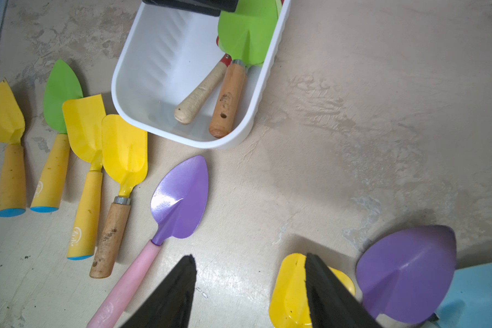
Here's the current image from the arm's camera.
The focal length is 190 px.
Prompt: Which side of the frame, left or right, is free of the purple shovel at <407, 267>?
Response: left

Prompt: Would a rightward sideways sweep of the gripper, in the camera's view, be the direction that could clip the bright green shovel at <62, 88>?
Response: no

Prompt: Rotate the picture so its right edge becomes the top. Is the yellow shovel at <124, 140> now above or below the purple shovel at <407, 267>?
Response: below

